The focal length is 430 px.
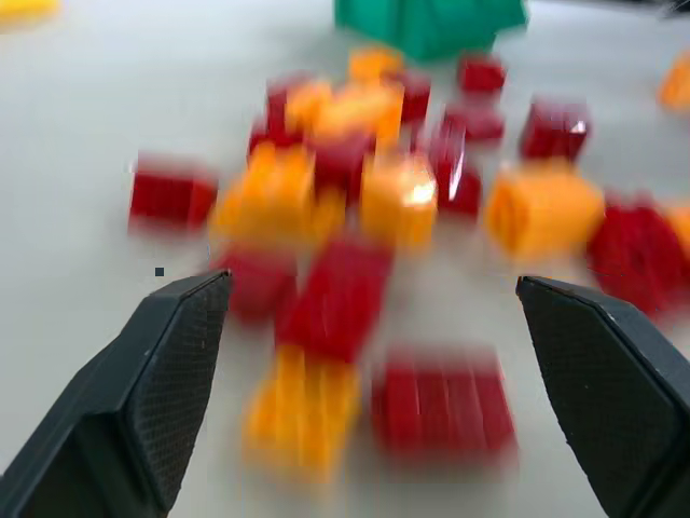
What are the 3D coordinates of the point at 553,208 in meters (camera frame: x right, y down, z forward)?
(0.086, -0.021, 0.173)

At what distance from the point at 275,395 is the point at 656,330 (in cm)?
9.4

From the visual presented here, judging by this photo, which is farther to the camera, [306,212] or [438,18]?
[438,18]

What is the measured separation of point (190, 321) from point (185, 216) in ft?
0.42

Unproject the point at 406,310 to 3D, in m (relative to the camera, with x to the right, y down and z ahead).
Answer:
(0.024, 0.019, 0.166)

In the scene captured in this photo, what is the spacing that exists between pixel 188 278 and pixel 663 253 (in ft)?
0.57

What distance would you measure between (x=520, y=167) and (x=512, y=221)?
0.08 meters

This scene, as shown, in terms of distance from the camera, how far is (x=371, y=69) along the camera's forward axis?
1.030ft

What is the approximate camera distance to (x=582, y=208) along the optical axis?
17.7 cm

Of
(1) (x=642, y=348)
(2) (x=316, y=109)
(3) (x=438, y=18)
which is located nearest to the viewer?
(1) (x=642, y=348)

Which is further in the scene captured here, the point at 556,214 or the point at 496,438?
the point at 556,214

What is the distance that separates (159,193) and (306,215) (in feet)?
0.22

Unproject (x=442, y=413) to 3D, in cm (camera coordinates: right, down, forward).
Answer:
(2.7, 4.2, 11.6)

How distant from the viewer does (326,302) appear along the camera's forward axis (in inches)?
5.52

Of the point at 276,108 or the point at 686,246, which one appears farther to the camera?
the point at 276,108

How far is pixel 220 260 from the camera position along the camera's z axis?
6.35 inches

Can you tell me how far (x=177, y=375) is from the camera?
0.228ft

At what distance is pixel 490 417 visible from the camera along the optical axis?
0.12 metres

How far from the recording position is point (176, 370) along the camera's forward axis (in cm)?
6.9

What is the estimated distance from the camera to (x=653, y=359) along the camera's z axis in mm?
62

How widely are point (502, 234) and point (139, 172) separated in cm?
16.4

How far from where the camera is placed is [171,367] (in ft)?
0.22

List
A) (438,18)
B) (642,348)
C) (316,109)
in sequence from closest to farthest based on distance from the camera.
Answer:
(642,348)
(316,109)
(438,18)
